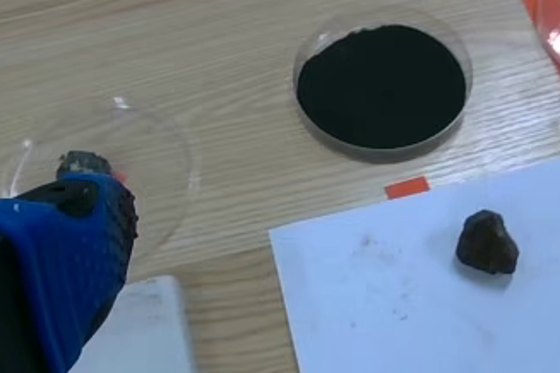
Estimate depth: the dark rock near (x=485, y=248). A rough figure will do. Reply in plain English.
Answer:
Around 29 centimeters.
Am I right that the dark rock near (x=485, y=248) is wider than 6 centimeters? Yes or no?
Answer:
no
